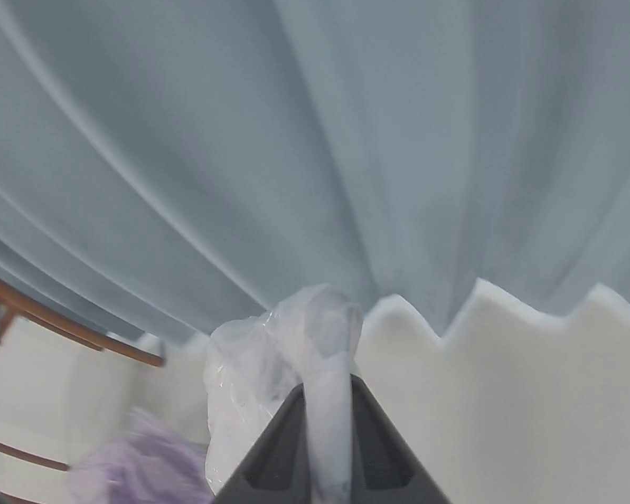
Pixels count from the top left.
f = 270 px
Input: How far from the camera would you say point <306, 44> is in millimeters? A rough figure will do.
Output: 169
Input: Work out which of point <213, 66> and point <340, 129> is closer to the camera.
Output: point <213, 66>
Input: State how much farther from the camera point <339, 273> is than point <157, 54>. Measure in millimeters. A rough figure will do.
Output: 243
